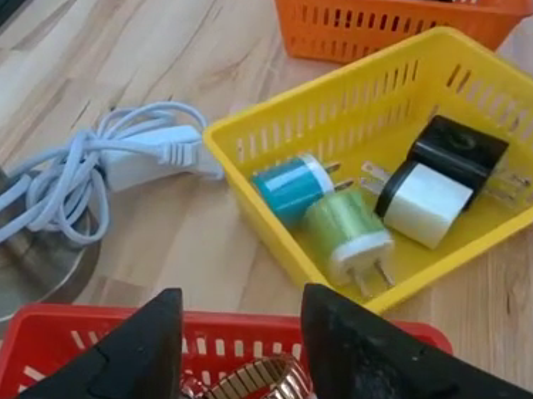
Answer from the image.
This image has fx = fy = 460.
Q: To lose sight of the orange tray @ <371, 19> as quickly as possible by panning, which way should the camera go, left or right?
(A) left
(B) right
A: A
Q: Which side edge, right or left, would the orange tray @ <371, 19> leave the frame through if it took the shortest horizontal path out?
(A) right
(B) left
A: A
